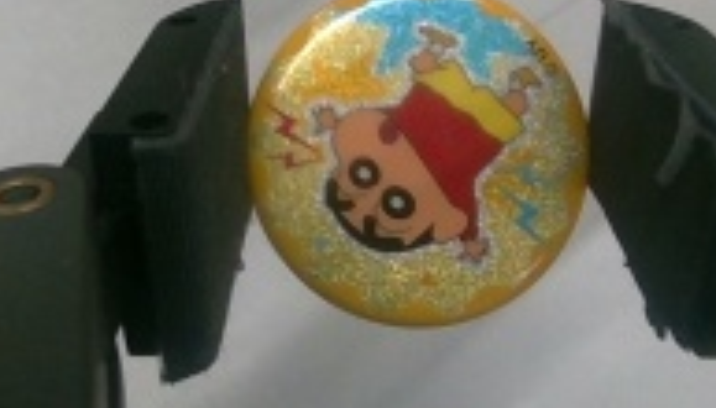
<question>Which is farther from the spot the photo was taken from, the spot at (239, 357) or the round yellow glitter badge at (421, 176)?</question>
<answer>The spot at (239, 357).</answer>
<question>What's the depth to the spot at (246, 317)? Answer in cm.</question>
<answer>16.5 centimetres.</answer>
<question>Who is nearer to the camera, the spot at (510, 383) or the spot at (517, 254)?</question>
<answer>The spot at (517, 254).</answer>
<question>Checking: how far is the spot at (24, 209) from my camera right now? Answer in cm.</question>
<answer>7.4 centimetres.</answer>
